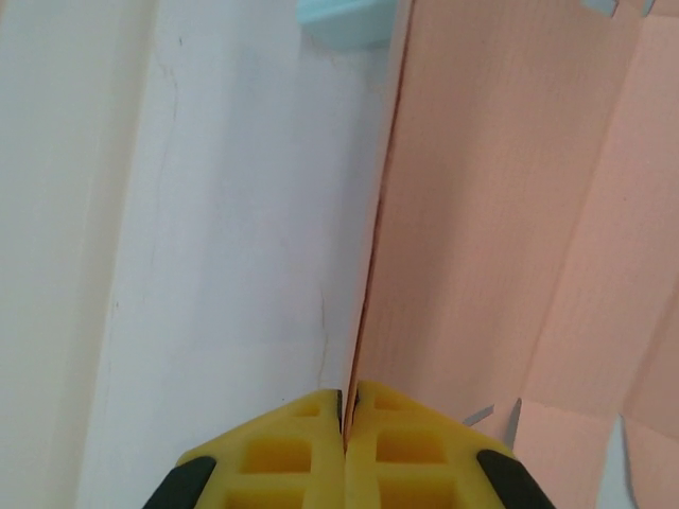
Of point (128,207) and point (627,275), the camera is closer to point (627,275).
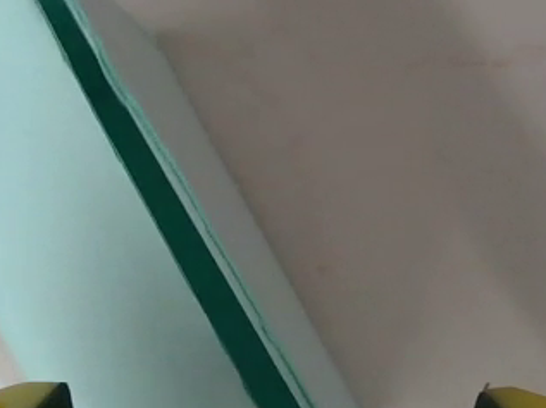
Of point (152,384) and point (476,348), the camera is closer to point (152,384).
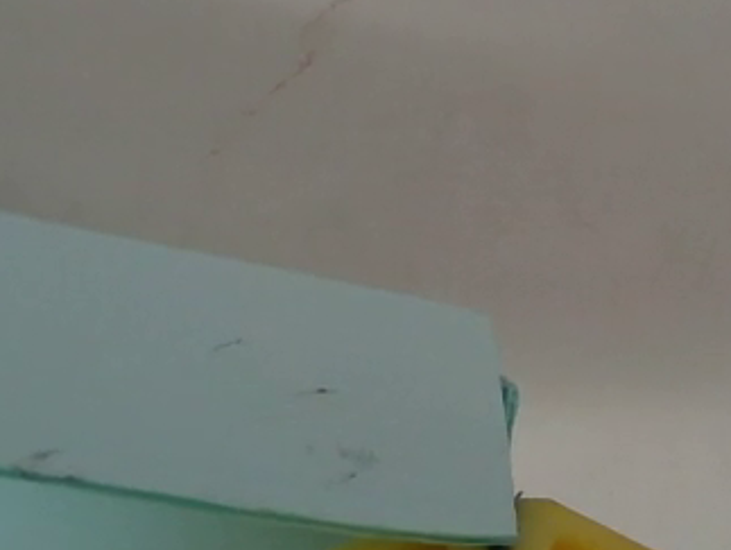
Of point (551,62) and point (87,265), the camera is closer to point (87,265).
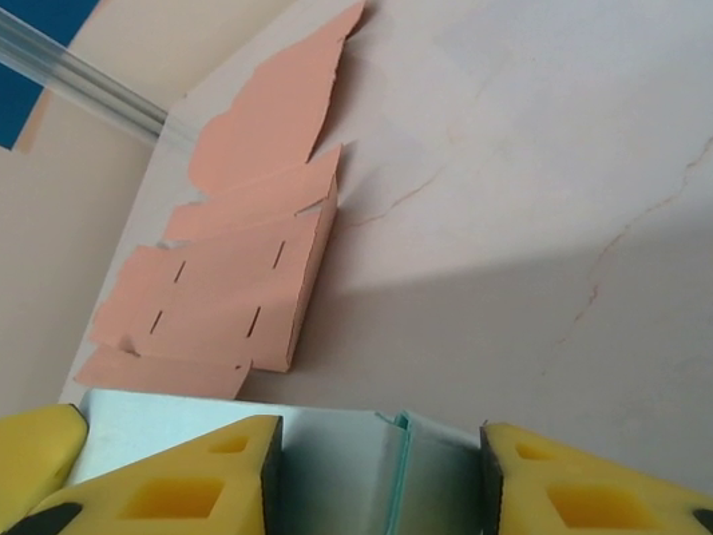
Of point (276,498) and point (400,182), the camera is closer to point (276,498).
